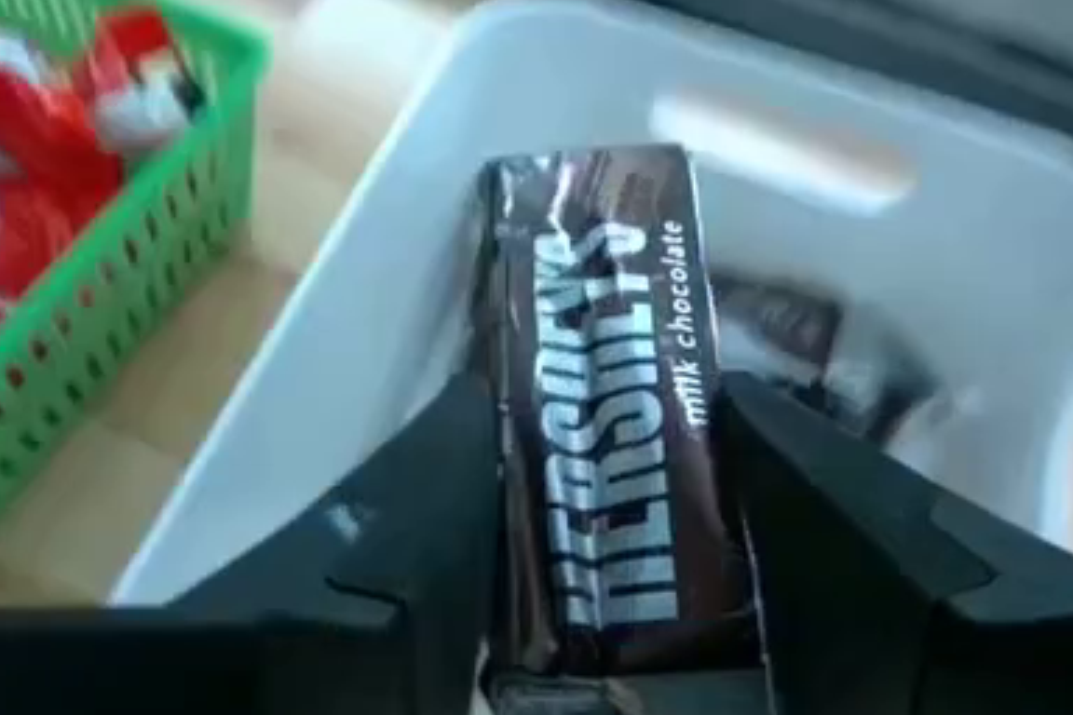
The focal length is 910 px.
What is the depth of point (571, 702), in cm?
8.6
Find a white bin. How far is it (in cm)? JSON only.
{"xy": [1004, 258], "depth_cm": 18.5}
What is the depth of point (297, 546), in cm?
6.5
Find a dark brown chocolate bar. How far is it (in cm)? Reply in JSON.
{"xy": [627, 593], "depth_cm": 8.9}
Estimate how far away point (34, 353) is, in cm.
18.2
